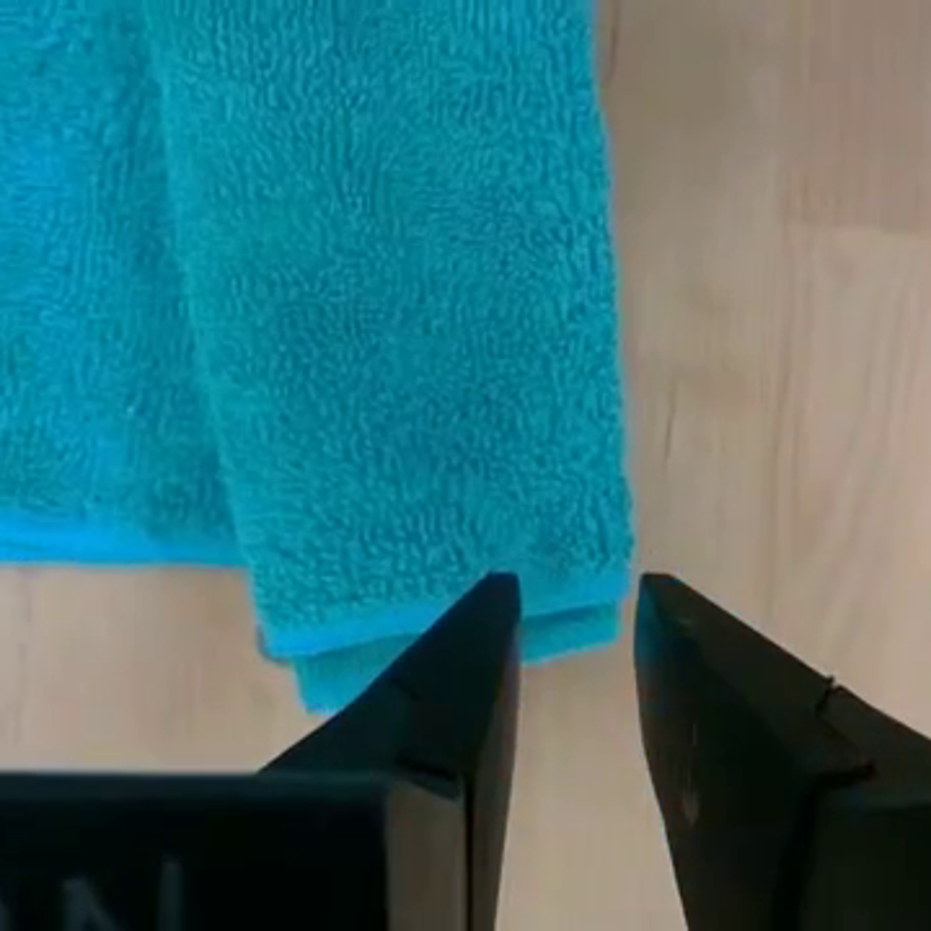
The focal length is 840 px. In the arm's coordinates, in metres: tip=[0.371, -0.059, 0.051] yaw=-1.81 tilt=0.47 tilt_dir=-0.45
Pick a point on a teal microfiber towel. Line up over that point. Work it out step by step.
Teal microfiber towel: at (71, 296)
Where the gripper would land: (541, 607)
Gap right in the image ≈ -0.085 m
Gap up in the image ≈ 0.057 m
Image right, in the arm's axes = (cos(yaw), sin(yaw)) = (cos(-1.81), sin(-1.81)) = (-0.237, -0.972)
Image up, in the arm's axes = (-sin(yaw), cos(yaw)) = (0.972, -0.237)
Move = gap right · image right + gap up · image up = -0.085 · (-0.237, -0.972) + 0.057 · (0.972, -0.237) = (0.076, 0.069) m
New position = tip + move = (0.371, -0.059) + (0.076, 0.069) = (0.447, 0.010) m
Distance to move = √(0.076² + 0.069²) = 0.103 m
Lined up to begin with (within 0.02 m)? 0.103 ≥ 0.02, so no
